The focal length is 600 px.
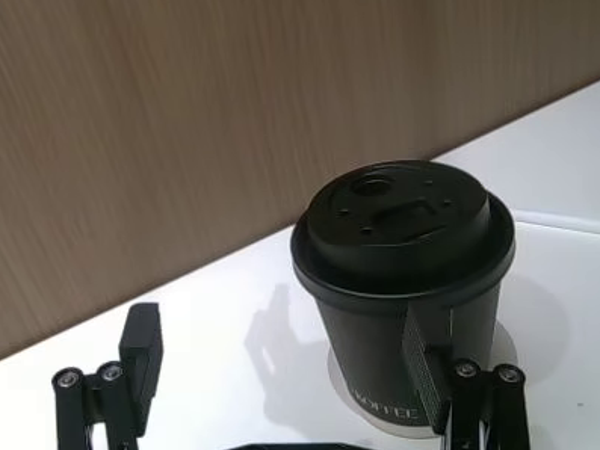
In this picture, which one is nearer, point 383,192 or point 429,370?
point 429,370

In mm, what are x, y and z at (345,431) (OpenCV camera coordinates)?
(21, 97, 285)

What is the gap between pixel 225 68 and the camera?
0.365 metres

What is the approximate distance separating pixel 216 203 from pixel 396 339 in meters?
0.207

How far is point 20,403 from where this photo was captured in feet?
1.103

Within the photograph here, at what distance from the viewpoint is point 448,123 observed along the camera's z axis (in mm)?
481

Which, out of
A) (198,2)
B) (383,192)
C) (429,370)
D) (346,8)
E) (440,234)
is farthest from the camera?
(346,8)

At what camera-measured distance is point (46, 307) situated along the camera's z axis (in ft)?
1.214

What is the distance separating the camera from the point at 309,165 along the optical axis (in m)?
0.428

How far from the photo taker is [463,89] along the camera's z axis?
47.4 centimetres

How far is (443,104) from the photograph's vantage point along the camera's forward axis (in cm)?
47.1

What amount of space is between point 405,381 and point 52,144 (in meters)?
0.231

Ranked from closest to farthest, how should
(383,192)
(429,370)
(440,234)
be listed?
(429,370) < (440,234) < (383,192)

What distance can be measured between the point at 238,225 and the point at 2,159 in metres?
0.161

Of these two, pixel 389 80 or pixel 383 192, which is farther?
pixel 389 80

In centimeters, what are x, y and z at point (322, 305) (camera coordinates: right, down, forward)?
(0.9, 3.2, 23.7)

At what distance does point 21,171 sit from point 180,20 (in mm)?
126

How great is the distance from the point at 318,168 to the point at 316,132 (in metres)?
0.028

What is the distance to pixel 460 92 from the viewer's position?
47.4 centimetres

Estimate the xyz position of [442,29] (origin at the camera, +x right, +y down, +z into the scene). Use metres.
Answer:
(0.104, -0.144, 0.438)

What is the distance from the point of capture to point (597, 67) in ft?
1.793

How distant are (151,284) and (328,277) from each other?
0.210 metres
